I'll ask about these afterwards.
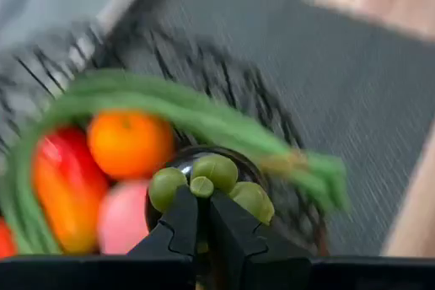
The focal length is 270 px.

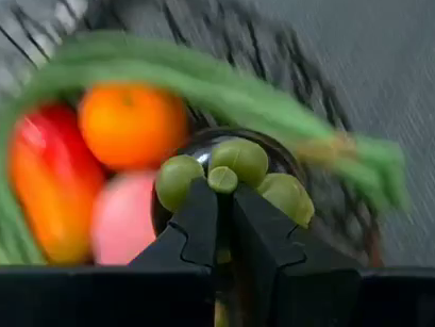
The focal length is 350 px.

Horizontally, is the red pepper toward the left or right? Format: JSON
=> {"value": "left"}
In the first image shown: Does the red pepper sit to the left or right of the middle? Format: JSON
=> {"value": "left"}
